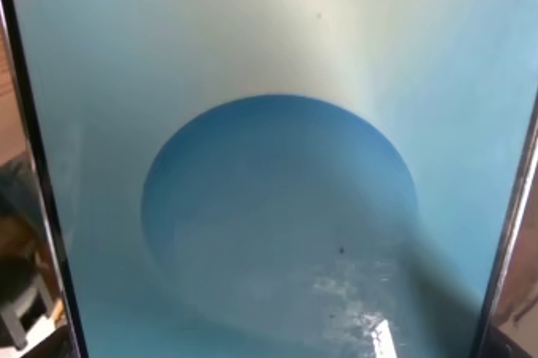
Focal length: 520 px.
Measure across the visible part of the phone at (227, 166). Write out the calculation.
Actual span ≈ 7.3 cm
Edges: (35, 166), (530, 166)
Span in pixels = 530 - 35 = 495 px
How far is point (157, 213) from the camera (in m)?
0.08
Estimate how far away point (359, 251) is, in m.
0.08
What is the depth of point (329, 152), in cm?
7.5
